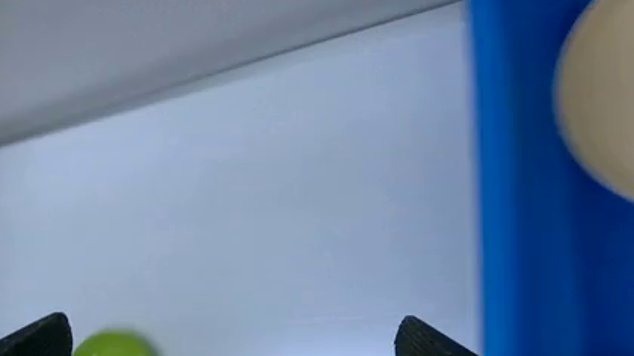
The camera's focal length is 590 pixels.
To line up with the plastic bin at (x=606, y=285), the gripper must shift right.
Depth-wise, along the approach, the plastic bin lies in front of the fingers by 0.17 m.
